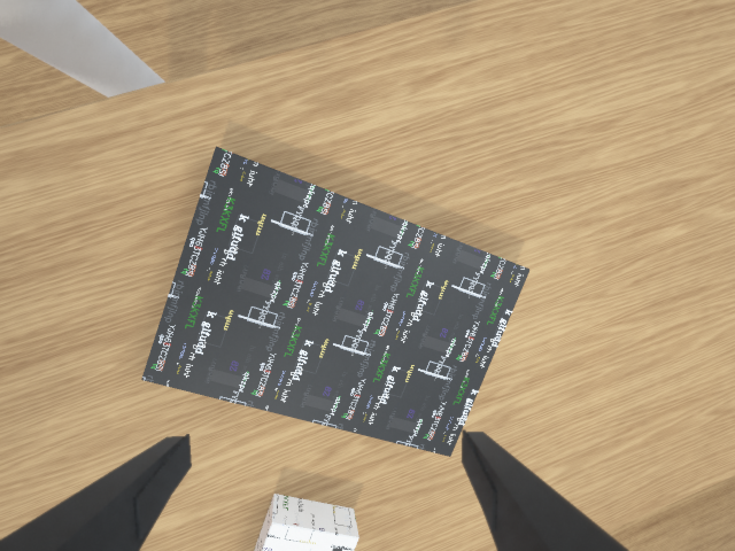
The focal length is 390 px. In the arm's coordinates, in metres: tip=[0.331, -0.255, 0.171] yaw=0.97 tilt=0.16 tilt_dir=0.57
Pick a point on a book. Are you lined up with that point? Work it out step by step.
Book: pixel (330, 310)
Where the gripper would land: (309, 303)
Error right in the picture ≈ 0.015 m
Error up in the picture ≈ -0.007 m
Picture right, in the arm's axes = (cos(yaw), sin(yaw)) = (cos(0.97), sin(0.97)) = (0.565, 0.825)
Picture up, in the arm's axes = (-sin(yaw), cos(yaw)) = (-0.825, 0.565)
Move = error right · picture right + error up · picture up = 0.015 · (0.565, 0.825) + (-0.007) · (-0.825, 0.565) = (0.014, 0.008) m
New position = tip + move = (0.331, -0.255) + (0.014, 0.008) = (0.345, -0.247) m
Distance to move = √(0.014² + 0.008²) = 0.016 m
Lined up (within 0.02 m)? 0.016 < 0.02, so yes
